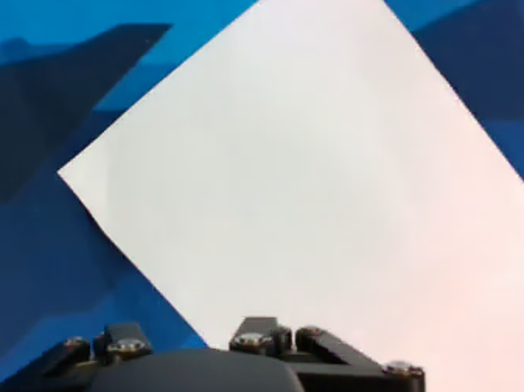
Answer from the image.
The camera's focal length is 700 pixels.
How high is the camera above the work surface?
16.0in
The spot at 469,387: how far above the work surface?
0.0in
